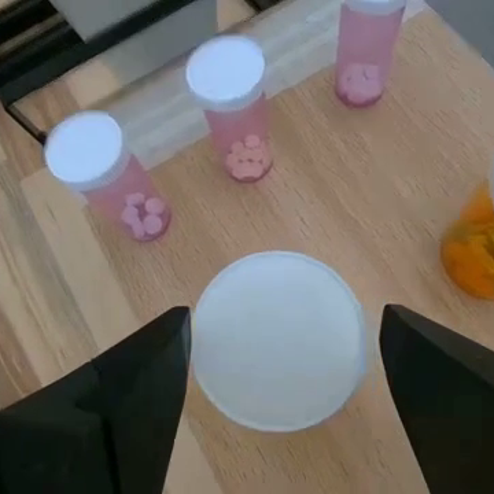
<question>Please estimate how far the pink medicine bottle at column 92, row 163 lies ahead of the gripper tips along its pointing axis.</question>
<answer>roughly 1.6 inches</answer>
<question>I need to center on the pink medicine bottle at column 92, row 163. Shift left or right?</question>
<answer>left</answer>
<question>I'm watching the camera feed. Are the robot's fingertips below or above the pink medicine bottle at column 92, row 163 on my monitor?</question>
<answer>below</answer>
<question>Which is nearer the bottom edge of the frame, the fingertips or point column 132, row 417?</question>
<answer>point column 132, row 417</answer>
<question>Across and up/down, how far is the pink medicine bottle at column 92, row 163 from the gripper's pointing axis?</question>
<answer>left: 2.3 inches and up: 1.3 inches</answer>
